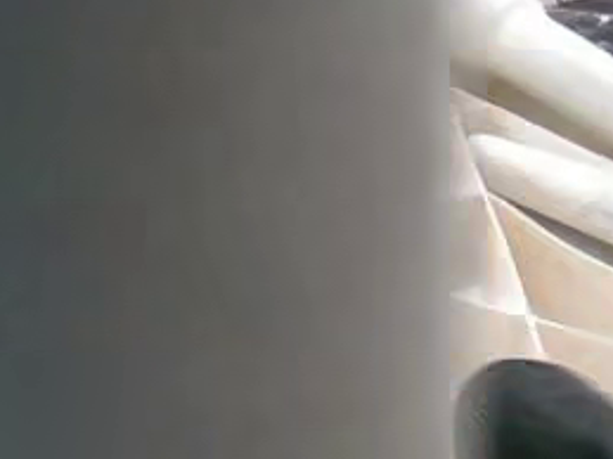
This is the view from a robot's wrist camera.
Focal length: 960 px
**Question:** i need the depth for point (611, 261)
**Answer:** Approximately 13 inches.

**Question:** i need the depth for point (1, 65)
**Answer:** Approximately 2 inches.

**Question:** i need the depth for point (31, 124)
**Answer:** Approximately 2 inches.

